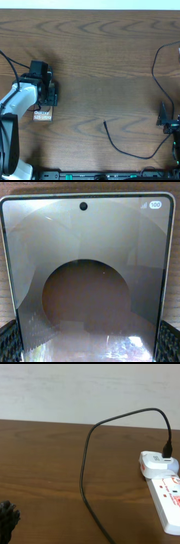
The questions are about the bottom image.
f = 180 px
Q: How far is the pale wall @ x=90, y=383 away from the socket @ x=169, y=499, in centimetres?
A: approximately 40.3 cm
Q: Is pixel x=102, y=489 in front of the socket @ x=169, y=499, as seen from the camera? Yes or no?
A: no
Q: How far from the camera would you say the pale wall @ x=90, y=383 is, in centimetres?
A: approximately 53.4 cm
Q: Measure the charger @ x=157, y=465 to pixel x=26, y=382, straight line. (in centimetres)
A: approximately 45.8 cm
